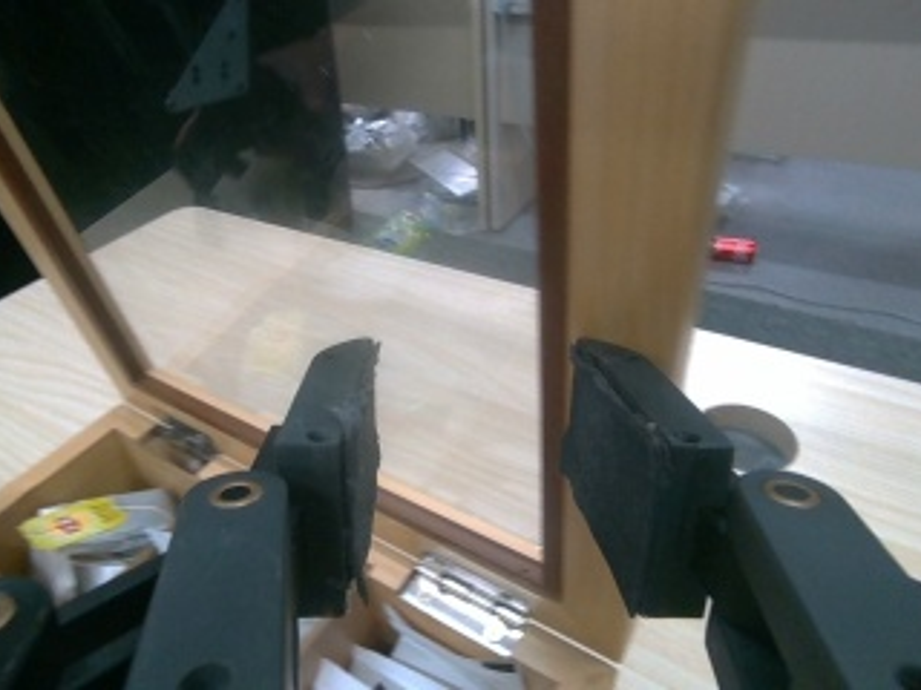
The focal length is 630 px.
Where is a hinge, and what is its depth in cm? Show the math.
Pixel: (456, 596)
Opposite edges: (411, 573), (523, 633)
Apparent span = sqrt((523 - 411)^2 + (633 - 573)^2) = 127 px
Real span: about 3.9 cm
Distance = focal length * real span / apparent span = 630 * 3.9 / 127 = 19.3 cm
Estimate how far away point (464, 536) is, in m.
0.189
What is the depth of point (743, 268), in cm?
155.1
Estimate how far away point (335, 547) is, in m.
0.075
